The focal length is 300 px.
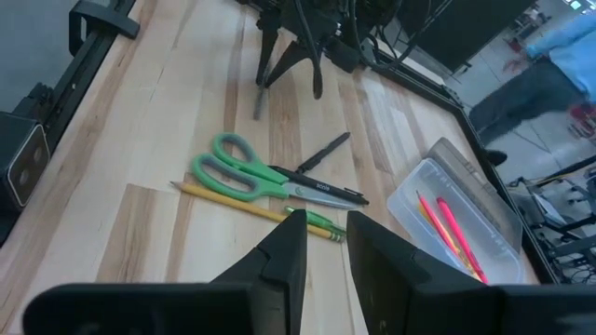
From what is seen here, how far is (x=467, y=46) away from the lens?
388.1 centimetres

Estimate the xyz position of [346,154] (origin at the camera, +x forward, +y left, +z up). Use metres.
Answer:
(0.433, -0.068, 0.021)

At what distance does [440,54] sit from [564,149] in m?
2.163

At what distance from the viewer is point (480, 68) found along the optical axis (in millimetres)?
4640

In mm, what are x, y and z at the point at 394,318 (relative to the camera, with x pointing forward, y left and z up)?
(66, -21, -33)

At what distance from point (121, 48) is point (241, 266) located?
34.8cm

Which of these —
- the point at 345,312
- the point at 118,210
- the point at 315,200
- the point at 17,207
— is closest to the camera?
the point at 17,207

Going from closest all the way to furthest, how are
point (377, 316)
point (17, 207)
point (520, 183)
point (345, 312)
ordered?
1. point (377, 316)
2. point (17, 207)
3. point (345, 312)
4. point (520, 183)

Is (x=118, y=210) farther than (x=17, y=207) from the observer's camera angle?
Yes

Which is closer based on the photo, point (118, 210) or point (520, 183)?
point (118, 210)

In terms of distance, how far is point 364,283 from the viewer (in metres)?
0.086

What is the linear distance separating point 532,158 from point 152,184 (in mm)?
4298

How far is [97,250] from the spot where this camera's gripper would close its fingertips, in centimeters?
18.8

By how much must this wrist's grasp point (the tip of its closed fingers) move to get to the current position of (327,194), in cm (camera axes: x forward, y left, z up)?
(25.4, -2.3, -1.0)

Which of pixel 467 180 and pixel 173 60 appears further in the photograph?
pixel 467 180

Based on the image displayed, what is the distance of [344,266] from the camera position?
0.319m

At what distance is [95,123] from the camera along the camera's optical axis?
26.2 cm

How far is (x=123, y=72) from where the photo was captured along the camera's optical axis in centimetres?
30.7

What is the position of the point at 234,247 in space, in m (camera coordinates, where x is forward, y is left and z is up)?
(0.266, 0.057, -0.069)

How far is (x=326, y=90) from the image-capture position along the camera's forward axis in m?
0.502

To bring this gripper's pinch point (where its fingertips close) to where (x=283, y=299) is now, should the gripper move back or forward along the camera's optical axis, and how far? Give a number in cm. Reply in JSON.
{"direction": "back", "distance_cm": 5.4}

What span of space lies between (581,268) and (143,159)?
11.284ft

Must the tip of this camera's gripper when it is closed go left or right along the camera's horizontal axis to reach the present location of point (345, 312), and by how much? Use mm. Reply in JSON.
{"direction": "right", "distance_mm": 34}

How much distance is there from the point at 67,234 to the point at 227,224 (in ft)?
0.384

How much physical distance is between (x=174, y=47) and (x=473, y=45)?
448.3 centimetres

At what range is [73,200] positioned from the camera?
8.68 inches

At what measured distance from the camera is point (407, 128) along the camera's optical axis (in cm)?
58.6
